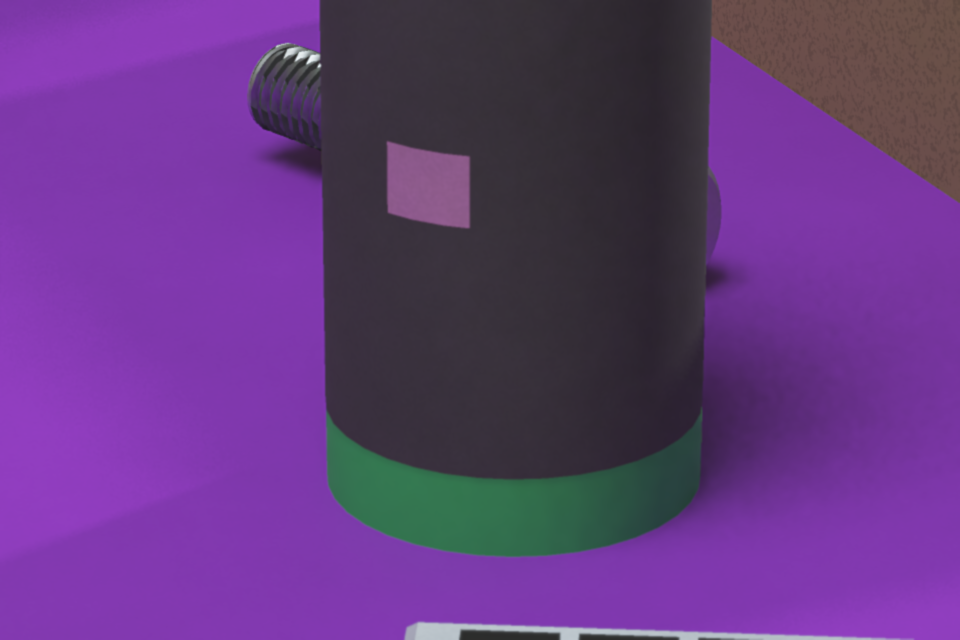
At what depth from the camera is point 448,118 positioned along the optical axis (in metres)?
0.722

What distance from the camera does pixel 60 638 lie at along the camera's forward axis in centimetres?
72.5

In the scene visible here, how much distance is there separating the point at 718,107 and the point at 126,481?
22.3 cm

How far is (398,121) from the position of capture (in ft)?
2.384

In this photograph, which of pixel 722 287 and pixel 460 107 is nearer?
pixel 460 107

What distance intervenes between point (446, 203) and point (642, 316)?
0.041m

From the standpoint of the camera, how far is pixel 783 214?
2.944 ft

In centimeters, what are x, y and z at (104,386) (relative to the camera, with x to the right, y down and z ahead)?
(-7.1, 1.3, 81.8)

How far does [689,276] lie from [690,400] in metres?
0.024

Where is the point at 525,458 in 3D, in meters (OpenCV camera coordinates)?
(0.008, 0.024, 0.745)

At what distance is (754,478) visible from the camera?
781mm

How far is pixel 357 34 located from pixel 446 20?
0.020m

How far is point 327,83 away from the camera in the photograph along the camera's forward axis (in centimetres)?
74.2

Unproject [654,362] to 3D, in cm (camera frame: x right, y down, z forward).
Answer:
(3.0, 0.7, 74.9)

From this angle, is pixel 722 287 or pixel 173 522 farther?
pixel 722 287

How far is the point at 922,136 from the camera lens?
91.3 centimetres

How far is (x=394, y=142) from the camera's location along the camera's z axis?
729mm

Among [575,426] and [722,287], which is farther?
[722,287]

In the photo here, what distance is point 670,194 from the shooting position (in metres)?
0.739

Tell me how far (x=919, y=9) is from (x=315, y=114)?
0.421 feet

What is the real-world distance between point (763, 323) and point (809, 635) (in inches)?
5.15
